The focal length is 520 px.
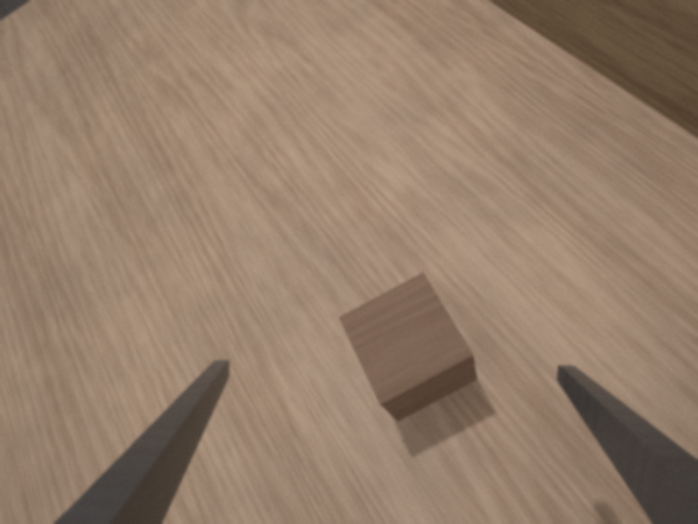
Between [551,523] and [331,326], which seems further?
[331,326]

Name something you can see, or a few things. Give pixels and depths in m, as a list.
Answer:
- cube (409, 347): 0.190 m

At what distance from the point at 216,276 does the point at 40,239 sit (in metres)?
0.131

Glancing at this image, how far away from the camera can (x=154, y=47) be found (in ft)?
1.228

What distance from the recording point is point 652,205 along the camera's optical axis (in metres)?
0.229

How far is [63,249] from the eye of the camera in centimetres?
31.0

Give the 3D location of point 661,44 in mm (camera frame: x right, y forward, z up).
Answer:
(194, 319, 135)

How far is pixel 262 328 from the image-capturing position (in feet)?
0.828

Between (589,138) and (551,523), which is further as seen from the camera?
(589,138)

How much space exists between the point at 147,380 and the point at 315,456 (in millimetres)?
96

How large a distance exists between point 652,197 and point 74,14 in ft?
1.454

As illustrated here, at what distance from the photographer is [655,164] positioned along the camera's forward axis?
237 millimetres

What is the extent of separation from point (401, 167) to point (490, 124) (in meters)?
0.051

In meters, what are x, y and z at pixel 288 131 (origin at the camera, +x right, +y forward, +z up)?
(-0.036, 0.305, 0.077)

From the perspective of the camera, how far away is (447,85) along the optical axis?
0.948 feet

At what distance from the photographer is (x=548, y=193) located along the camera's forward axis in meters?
0.245

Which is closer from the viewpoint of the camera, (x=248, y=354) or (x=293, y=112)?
(x=248, y=354)

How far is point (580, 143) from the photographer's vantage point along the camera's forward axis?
0.252 metres
